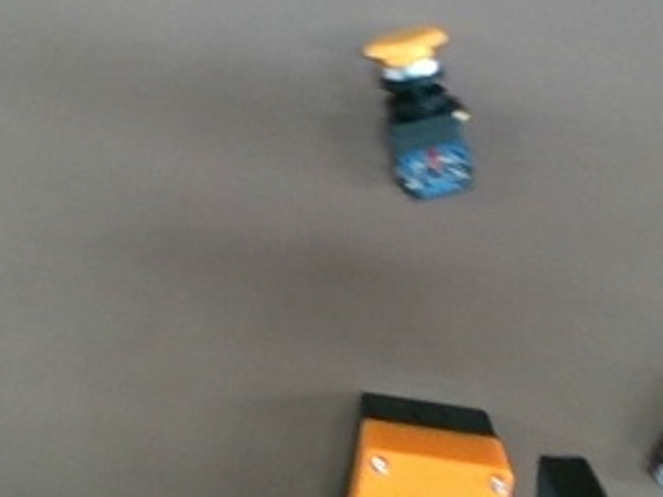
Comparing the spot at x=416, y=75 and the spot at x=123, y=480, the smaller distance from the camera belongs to the spot at x=416, y=75.
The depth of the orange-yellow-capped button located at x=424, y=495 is 493 mm.
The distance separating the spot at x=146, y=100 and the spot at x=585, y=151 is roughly 223 mm.
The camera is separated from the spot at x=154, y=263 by 516 mm.
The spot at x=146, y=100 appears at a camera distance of 489 mm.
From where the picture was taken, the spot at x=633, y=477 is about 561 mm away.
